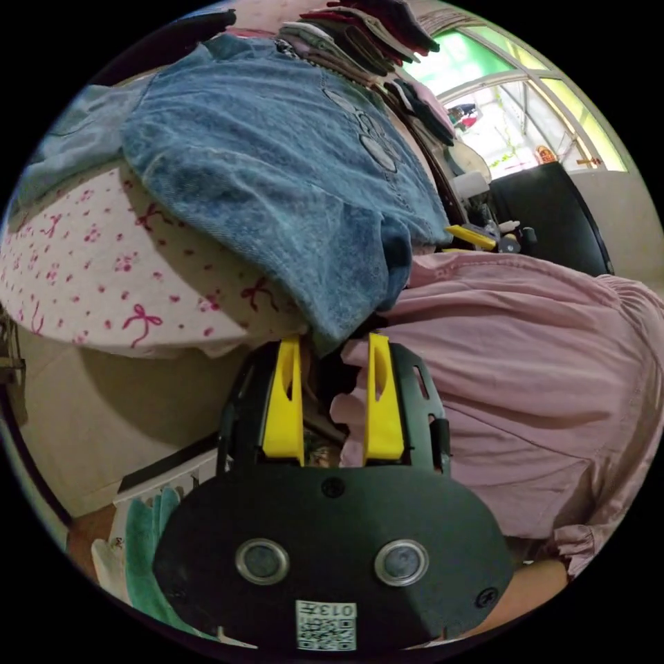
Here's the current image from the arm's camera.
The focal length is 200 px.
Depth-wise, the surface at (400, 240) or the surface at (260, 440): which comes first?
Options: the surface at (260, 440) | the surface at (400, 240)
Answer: the surface at (260, 440)
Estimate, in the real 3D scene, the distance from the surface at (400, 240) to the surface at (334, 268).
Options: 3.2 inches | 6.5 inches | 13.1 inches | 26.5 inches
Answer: 3.2 inches
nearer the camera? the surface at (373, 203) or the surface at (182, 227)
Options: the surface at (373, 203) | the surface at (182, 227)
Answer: the surface at (182, 227)
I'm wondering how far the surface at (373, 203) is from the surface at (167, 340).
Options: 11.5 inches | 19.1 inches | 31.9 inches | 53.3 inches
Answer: 11.5 inches
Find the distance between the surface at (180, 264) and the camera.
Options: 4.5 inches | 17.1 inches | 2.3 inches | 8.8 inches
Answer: 4.5 inches
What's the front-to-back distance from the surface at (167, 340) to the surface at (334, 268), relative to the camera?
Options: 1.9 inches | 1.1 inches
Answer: 1.9 inches
